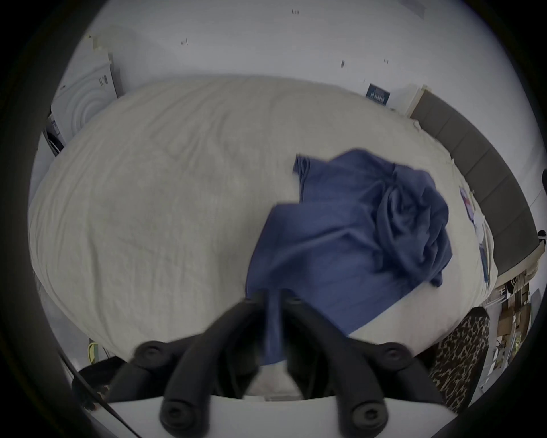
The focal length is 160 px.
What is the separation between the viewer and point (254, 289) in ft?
0.499

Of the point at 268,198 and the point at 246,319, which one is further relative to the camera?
the point at 268,198

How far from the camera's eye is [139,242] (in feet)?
0.509

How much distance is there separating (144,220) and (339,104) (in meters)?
0.664

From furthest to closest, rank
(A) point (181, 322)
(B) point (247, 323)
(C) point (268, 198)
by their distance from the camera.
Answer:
1. (C) point (268, 198)
2. (A) point (181, 322)
3. (B) point (247, 323)

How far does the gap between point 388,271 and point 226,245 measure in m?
0.210

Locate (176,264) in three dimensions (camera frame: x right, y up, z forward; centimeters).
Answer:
(-10.7, -5.0, 15.2)

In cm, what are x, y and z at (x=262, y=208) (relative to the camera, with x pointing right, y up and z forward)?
(-1.4, 1.4, 20.1)

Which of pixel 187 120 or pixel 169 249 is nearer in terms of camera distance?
pixel 169 249

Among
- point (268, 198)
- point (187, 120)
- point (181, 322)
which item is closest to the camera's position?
point (181, 322)

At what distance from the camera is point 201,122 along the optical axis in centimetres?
28.8

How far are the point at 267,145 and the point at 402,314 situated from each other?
34.3 centimetres

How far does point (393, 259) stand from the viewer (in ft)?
0.568

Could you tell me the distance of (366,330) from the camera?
5.52 inches

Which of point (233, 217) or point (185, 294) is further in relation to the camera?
point (233, 217)

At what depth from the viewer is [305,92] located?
49.1 cm

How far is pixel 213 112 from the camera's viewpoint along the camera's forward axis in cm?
31.6

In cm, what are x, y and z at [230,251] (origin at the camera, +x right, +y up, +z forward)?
(-4.7, -3.4, 17.0)

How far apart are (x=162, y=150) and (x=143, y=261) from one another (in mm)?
207

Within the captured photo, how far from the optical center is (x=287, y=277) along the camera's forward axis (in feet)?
0.525

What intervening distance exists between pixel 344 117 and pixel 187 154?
45.0 centimetres

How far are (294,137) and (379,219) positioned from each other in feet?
0.708

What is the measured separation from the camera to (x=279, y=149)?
0.867 feet
